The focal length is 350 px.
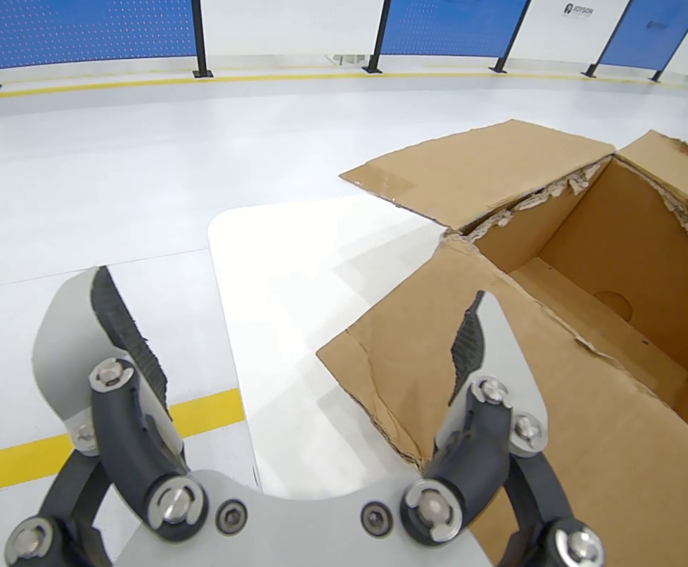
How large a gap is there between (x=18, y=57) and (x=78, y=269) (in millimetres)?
1884

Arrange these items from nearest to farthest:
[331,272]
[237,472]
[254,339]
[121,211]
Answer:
[254,339], [331,272], [237,472], [121,211]

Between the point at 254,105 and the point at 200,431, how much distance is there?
202.2 centimetres

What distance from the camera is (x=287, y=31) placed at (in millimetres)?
2455

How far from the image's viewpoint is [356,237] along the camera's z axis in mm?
463

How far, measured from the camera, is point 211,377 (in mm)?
978

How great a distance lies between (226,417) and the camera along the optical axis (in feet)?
3.069

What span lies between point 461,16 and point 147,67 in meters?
2.665

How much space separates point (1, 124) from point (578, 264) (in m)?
2.577

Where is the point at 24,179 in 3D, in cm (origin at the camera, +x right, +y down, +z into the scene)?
(-144.5, -47.5, 133.7)

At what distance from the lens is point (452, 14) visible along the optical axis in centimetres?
294.7

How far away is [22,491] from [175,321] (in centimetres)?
57.1

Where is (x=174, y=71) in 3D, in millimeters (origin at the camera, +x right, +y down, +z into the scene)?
(-1219, -1543, 2293)

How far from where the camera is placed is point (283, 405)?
0.945 ft

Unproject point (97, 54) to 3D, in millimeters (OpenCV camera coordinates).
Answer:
(-1616, -1523, 1987)

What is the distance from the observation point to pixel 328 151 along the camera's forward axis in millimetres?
1907

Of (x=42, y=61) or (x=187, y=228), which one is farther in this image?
(x=42, y=61)

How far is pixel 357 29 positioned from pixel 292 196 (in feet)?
6.566

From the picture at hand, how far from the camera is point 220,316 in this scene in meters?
1.105

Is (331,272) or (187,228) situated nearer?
(331,272)

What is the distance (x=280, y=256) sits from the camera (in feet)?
1.343

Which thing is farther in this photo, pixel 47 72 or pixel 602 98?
pixel 602 98

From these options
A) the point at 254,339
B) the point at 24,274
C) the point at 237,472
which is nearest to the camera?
the point at 254,339
